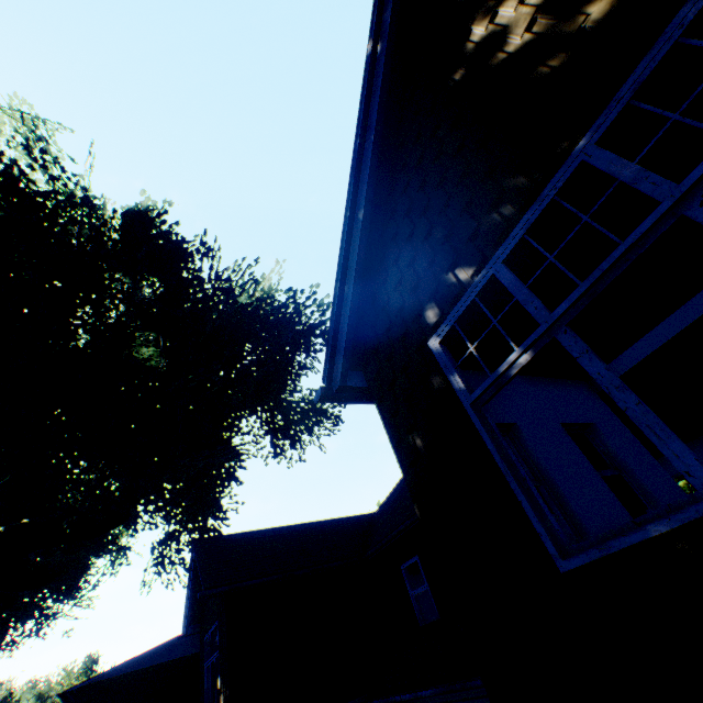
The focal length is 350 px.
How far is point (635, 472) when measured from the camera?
532 cm

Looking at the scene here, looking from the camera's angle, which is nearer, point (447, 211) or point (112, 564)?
point (447, 211)

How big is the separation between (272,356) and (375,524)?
11.0 metres

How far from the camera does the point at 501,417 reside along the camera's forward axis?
486cm

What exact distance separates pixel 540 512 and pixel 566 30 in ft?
11.4

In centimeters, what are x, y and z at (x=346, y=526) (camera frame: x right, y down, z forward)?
(-21, 758, 1521)

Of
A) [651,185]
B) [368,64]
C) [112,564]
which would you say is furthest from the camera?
[112,564]

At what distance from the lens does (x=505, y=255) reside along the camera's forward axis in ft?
9.27

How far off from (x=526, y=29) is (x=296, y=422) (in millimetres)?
18522

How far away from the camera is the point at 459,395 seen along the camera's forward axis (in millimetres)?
3105

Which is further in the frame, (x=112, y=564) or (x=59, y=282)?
(x=112, y=564)

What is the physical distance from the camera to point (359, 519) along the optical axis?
16203mm

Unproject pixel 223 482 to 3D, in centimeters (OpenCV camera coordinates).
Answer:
(-815, 836, 2238)

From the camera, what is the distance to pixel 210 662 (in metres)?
11.5

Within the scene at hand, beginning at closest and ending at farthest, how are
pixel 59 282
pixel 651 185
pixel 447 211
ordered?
pixel 651 185, pixel 447 211, pixel 59 282

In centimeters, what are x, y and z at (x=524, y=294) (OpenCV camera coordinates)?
(130, -43, 265)

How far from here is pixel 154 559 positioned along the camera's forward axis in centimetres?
2191

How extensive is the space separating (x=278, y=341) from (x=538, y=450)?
53.7ft

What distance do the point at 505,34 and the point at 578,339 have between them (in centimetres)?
277

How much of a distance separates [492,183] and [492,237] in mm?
483

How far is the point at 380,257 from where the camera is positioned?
4508 millimetres

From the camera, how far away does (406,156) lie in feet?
13.8
